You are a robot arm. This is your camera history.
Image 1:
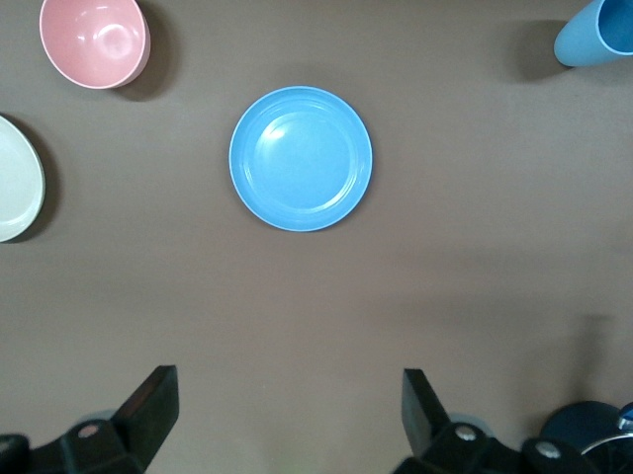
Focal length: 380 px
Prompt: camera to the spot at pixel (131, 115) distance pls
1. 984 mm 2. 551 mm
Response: 2

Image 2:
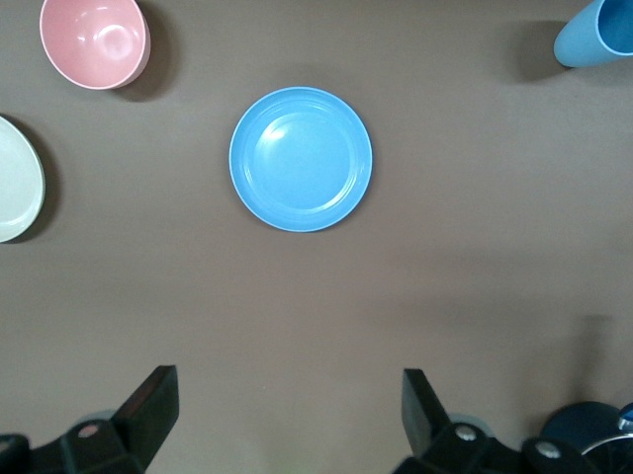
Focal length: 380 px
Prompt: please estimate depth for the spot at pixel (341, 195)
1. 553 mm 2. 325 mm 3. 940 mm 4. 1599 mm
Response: 1

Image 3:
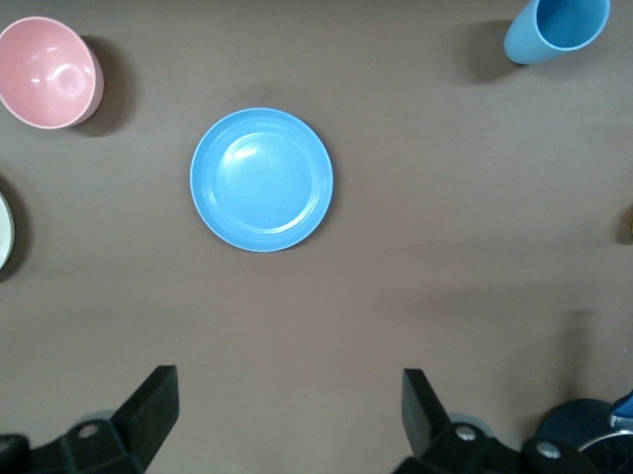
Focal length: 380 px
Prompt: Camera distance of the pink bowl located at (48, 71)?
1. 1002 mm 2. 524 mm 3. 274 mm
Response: 2

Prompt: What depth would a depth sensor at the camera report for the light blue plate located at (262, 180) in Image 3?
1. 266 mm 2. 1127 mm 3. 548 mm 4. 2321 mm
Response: 3

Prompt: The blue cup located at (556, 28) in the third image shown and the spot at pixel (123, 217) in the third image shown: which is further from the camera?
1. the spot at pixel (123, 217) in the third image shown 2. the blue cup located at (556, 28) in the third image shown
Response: 1

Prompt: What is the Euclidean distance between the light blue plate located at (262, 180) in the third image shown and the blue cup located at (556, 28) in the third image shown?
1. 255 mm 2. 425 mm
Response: 2

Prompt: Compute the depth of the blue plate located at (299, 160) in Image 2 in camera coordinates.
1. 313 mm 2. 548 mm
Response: 2

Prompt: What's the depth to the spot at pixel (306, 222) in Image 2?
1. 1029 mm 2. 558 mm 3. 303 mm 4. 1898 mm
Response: 2

